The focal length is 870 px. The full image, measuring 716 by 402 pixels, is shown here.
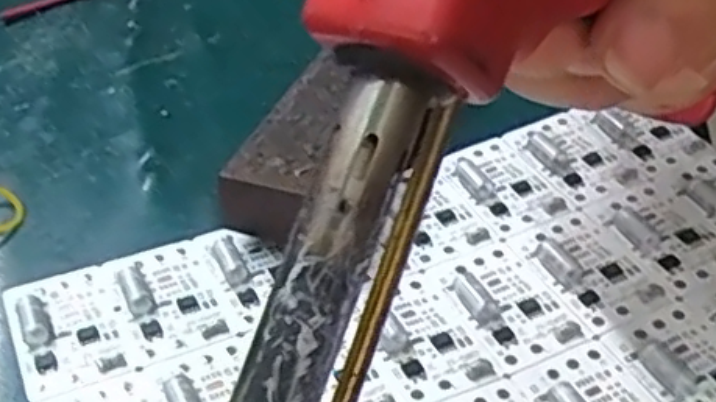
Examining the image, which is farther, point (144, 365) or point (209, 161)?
point (209, 161)

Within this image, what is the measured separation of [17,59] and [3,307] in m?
0.135

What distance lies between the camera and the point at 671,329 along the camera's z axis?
0.700 ft

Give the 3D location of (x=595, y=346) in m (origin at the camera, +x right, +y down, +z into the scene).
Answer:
(0.057, 0.035, 0.210)

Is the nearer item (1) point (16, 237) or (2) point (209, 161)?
(1) point (16, 237)

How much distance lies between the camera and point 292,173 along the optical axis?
0.735 feet

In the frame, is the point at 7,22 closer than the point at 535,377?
No

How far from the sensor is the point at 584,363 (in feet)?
0.678

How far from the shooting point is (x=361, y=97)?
0.134m

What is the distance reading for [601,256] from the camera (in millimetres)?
233

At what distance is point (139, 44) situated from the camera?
0.330 m

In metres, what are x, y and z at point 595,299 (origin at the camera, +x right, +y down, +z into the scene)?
(0.060, 0.025, 0.221)

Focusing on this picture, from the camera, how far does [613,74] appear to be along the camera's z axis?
166mm

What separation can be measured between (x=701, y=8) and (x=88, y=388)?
0.504 feet

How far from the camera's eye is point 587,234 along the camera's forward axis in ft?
0.790

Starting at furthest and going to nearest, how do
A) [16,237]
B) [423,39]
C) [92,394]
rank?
1. [16,237]
2. [92,394]
3. [423,39]

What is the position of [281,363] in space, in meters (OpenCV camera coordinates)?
(-0.011, 0.024, 0.128)

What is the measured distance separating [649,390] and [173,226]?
13.2cm

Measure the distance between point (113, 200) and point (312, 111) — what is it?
0.215ft

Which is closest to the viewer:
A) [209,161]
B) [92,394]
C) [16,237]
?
[92,394]

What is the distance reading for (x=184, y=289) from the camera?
22.5 centimetres

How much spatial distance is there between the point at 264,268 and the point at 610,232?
3.73 inches
